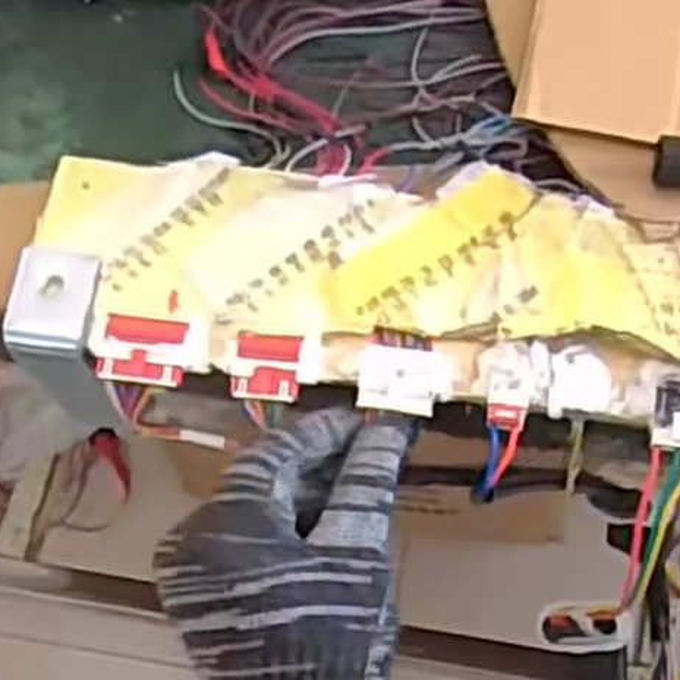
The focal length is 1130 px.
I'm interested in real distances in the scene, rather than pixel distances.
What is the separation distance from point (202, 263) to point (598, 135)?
6.33 inches

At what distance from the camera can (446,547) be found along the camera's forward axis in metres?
1.137

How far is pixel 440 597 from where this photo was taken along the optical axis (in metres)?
1.143

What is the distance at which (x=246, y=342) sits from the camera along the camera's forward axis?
0.421 m

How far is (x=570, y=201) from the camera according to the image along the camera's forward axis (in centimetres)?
43.1

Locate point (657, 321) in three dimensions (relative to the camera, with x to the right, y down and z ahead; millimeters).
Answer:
(116, -6, 410)

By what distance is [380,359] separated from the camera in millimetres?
414

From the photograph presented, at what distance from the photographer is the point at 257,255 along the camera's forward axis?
43.4cm

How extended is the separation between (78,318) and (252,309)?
6.6 centimetres

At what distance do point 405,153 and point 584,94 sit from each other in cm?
7.5

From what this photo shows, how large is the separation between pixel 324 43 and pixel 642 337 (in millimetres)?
194

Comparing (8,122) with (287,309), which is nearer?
(287,309)

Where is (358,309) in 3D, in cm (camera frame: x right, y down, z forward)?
(0.7, -1.0, 42.3)

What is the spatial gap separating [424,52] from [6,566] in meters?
0.654

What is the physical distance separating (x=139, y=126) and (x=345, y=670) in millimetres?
253

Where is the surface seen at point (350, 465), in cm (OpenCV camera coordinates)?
(0.4, 4.4, 39.4)

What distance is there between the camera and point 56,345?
0.431 metres

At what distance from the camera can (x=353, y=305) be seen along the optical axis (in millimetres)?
424

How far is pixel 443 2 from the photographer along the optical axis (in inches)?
20.04

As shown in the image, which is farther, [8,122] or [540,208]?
[8,122]
